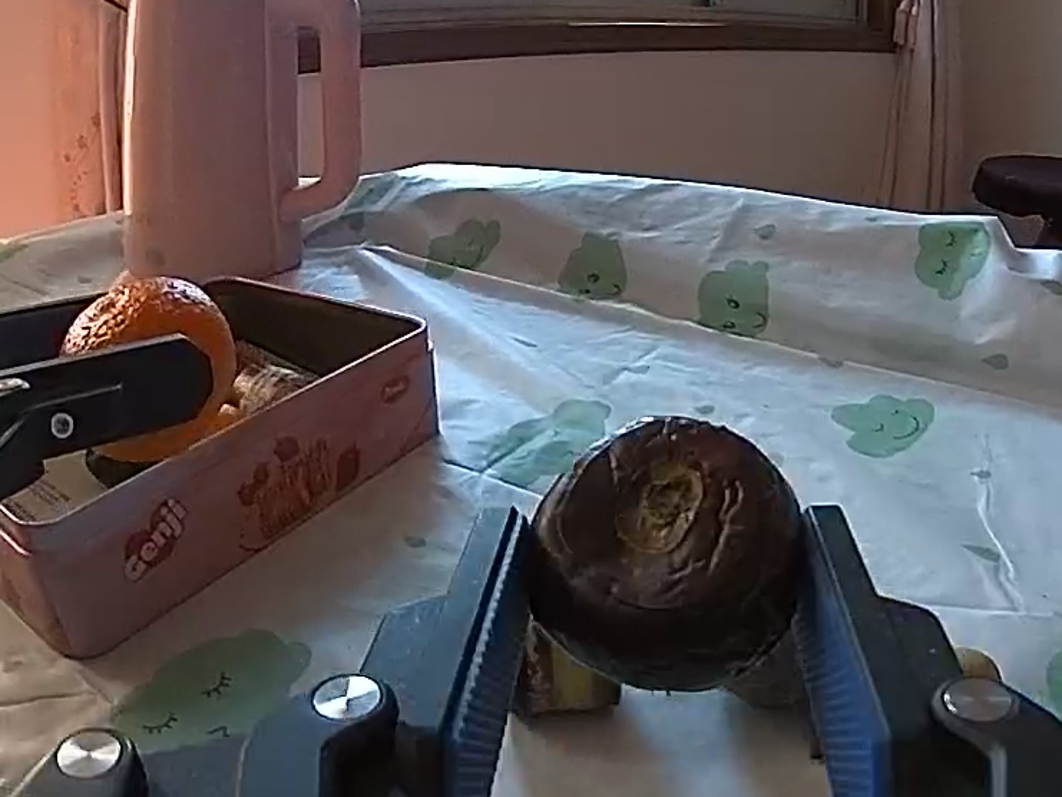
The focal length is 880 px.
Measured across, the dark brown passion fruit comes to four centimetres.
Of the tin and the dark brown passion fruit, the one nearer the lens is the dark brown passion fruit.
